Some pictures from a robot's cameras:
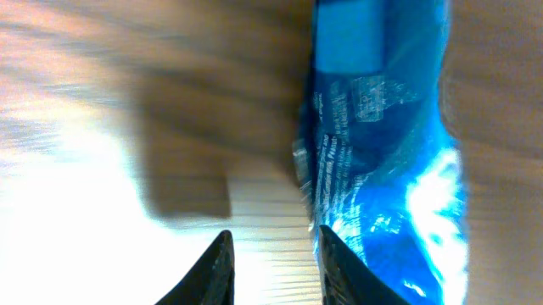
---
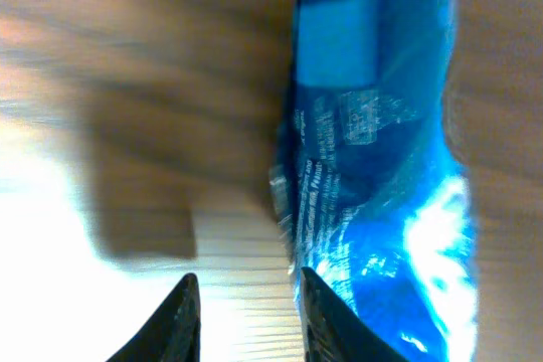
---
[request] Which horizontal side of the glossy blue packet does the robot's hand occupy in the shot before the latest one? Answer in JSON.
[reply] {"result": "left"}
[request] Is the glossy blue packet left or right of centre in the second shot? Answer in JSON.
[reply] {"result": "right"}
